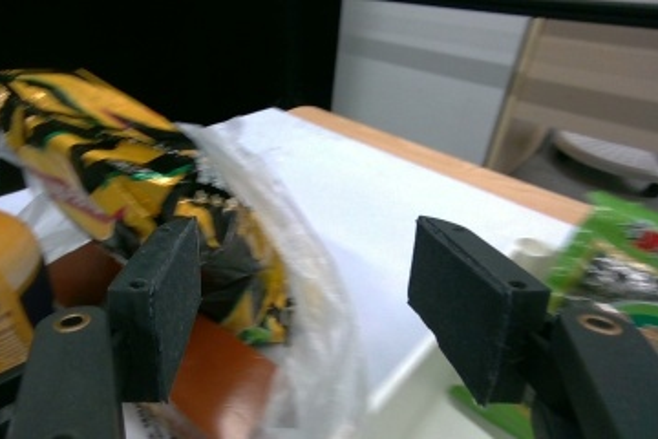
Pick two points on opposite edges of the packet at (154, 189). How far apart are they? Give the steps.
Real size ≈ 6.5 cm
Endpoints: (104, 245), (194, 146)
Size in pixels = √((194 − 104)² + (245 − 146)²) = 134 px
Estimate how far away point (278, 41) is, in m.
1.473
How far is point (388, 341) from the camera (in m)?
0.275
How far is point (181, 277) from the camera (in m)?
0.086
